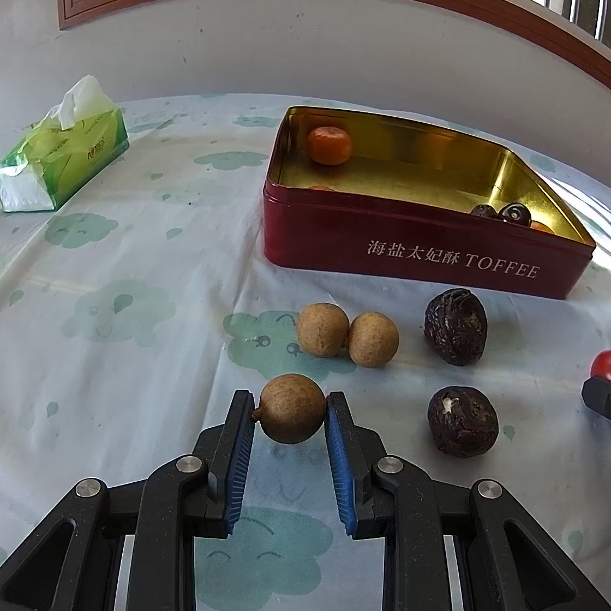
Query: Does the tan longan at (372, 339) appear to the left or to the right of the green tissue pack at (81, 137) in the frame?
Result: right
Query: Is the width of the tan longan at (372, 339) larger than 0.012 m? Write 1 for yes and 0 for no.
Result: 1
Query: in this photo, which way does the round brown fruit at (290, 412) have to slide to end up at the green tissue pack at (81, 137): right or left?
Result: left
Query: Determine whether the tan longan at (372, 339) is down or up from the green tissue pack at (81, 137) in the image.
Result: down
Query: depth check: moving the green tissue pack at (81, 137) to the tan longan at (372, 339), does it go closer to the camera or farther from it?
Result: closer
Query: How does the round brown fruit at (290, 412) compare with the green tissue pack at (81, 137) in distance from the camera? Answer closer or farther.
Result: closer
